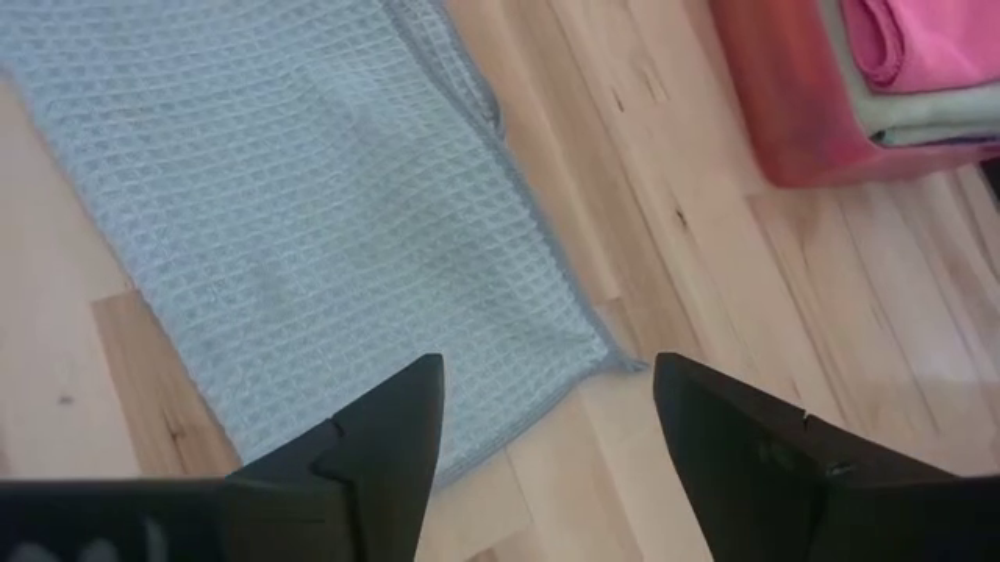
**Question:** Of the cloth @ (283, 156) and the towel @ (903, 119), which do my fingertips lie closer to?
**Answer:** the cloth

